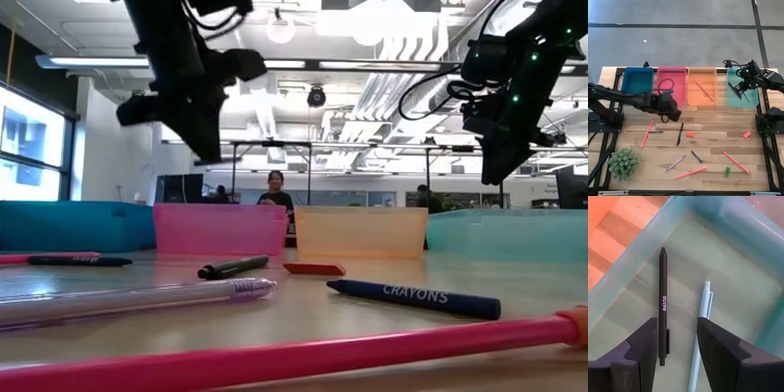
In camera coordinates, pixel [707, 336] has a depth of 4 inches.
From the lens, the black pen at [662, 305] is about 9 inches away.
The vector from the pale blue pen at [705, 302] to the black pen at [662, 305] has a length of 2 inches.
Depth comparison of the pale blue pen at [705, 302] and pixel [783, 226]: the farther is pixel [783, 226].
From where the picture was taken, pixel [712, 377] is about 3 inches away.
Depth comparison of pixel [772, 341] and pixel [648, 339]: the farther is pixel [772, 341].
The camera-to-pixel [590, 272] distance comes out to 8 inches.
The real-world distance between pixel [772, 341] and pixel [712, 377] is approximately 7 inches.
